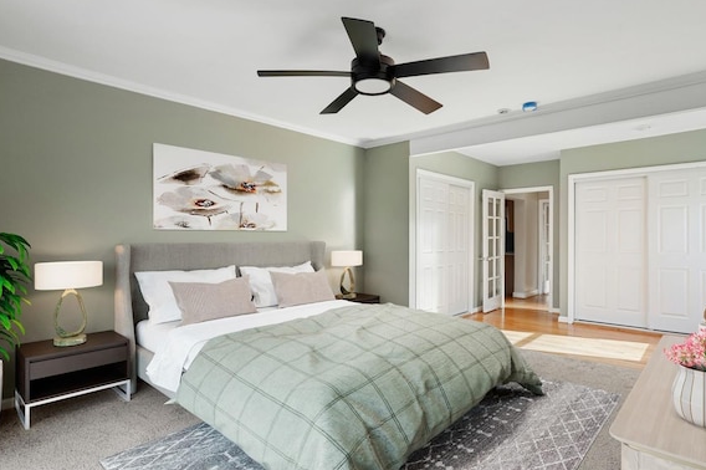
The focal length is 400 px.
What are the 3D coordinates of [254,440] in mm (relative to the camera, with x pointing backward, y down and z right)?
(-1857, 957, -458)

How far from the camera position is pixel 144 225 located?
3.60 m

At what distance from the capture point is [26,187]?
3.02 metres

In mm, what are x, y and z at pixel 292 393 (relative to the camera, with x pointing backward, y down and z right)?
(-1849, 736, -278)

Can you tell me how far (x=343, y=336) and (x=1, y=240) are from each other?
7.73ft

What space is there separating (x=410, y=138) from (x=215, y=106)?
2355 mm

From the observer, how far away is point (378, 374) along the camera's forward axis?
202 centimetres

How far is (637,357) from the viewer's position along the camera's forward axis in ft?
13.2

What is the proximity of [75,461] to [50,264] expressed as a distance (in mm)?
1281

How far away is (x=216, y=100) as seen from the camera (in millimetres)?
3889

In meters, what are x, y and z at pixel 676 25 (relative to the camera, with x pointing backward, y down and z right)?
(-2.45, -1.31, 2.02)

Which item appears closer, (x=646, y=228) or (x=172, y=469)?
(x=172, y=469)

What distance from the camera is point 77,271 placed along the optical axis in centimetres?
282

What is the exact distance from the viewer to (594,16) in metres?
2.38

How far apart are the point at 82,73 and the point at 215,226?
163 centimetres

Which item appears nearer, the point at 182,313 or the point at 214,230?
the point at 182,313

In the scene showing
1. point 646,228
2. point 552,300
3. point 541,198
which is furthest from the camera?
point 541,198

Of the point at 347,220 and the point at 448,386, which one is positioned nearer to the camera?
the point at 448,386

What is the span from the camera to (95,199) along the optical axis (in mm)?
3328

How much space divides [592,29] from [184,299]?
3438 mm

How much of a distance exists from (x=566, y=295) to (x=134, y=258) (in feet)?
18.0

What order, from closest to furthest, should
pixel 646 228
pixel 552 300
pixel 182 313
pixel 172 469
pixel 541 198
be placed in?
1. pixel 172 469
2. pixel 182 313
3. pixel 646 228
4. pixel 552 300
5. pixel 541 198

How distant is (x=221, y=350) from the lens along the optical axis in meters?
2.38
